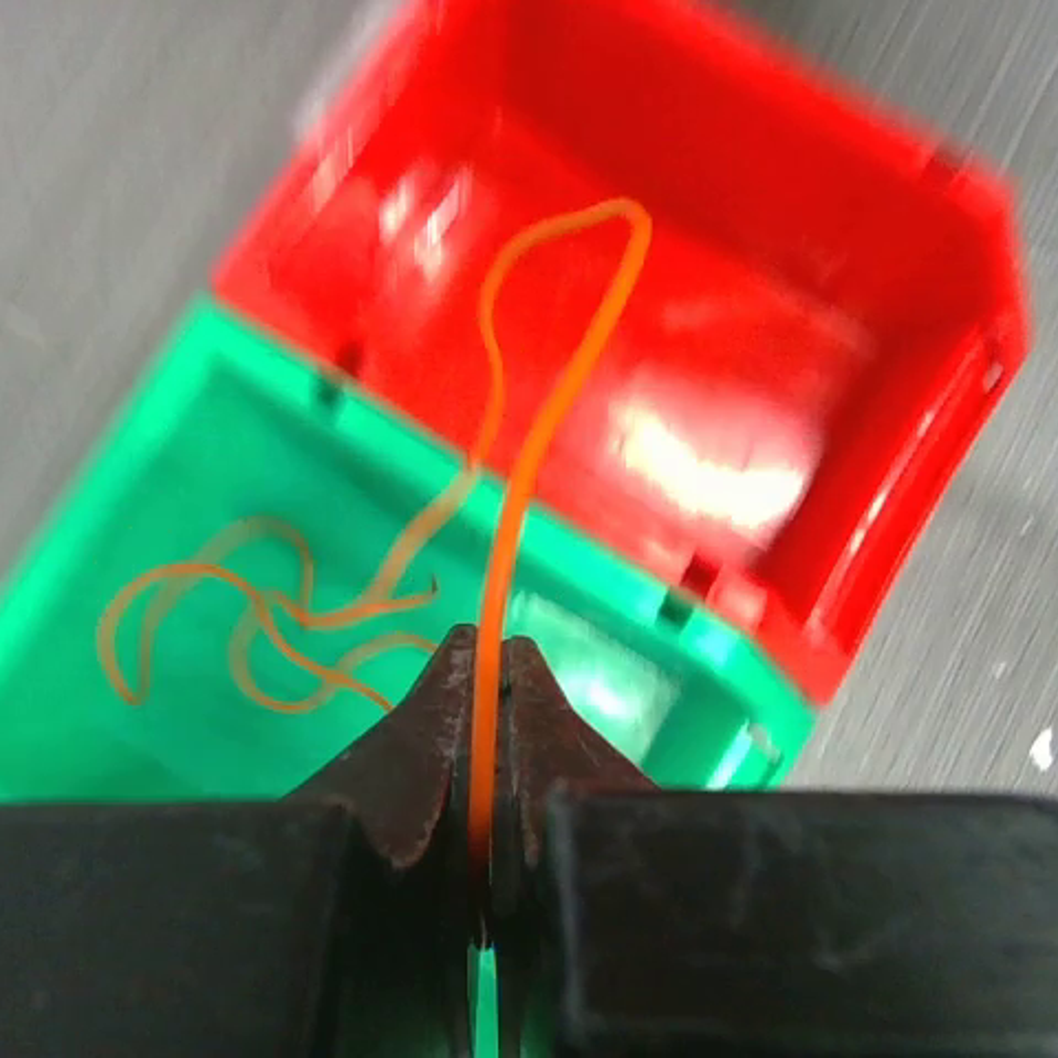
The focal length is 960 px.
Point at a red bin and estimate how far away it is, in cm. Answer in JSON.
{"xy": [891, 508], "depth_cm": 24.4}
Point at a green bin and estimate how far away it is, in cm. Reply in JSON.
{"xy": [42, 598], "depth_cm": 19.9}
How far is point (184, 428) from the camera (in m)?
0.211
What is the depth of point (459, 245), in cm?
28.8
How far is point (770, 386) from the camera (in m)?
0.289
